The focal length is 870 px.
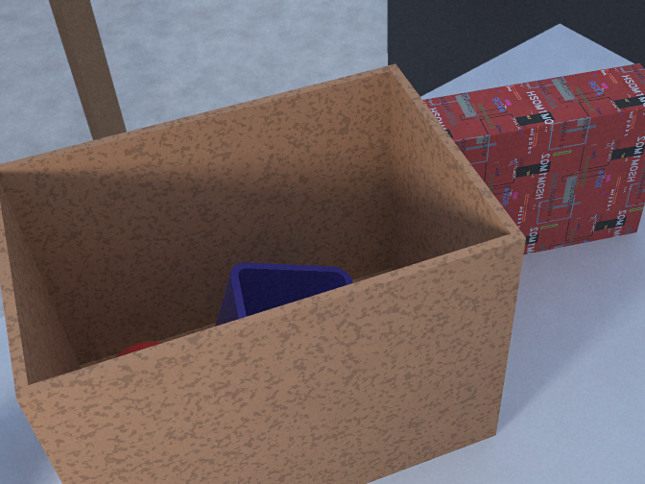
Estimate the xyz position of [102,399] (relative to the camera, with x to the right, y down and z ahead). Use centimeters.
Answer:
(-12.1, 8.7, 48.6)

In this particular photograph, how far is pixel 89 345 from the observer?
2.414ft

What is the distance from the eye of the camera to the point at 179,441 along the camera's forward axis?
1.762 feet

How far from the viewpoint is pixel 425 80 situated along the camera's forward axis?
80.33 inches

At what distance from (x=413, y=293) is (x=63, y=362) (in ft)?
0.922

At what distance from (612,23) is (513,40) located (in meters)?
0.260

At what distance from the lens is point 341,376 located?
55.1 cm

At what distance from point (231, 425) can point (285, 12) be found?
7.237ft

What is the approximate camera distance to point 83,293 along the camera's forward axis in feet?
2.279

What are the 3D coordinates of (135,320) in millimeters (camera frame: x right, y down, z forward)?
(-155, 65, 735)

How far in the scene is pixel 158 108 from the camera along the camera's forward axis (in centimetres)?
230.2

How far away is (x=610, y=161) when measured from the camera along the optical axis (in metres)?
0.745

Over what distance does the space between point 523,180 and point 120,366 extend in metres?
0.405

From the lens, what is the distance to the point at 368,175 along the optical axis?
0.714 meters

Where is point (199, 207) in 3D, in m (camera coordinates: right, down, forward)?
(-0.095, -0.026, 0.676)

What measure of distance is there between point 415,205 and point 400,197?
0.107 ft

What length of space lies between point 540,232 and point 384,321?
0.315 m

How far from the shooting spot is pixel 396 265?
785 millimetres
